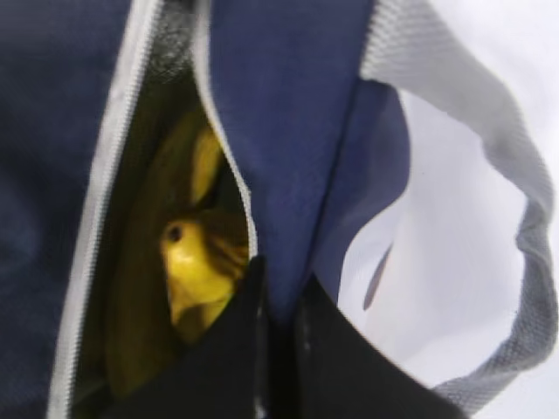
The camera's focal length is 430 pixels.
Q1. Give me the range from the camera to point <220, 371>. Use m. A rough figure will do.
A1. It's 0.07 meters away.

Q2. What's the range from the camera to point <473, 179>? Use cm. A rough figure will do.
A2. Estimated at 31 centimeters.

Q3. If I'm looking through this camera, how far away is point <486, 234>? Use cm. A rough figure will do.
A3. Its depth is about 30 centimeters.

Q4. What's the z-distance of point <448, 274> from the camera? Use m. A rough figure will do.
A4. Estimated at 0.30 meters.

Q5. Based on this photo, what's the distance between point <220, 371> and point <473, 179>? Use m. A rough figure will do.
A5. Straight line: 0.28 meters.

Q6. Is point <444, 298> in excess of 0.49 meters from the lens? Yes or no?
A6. no

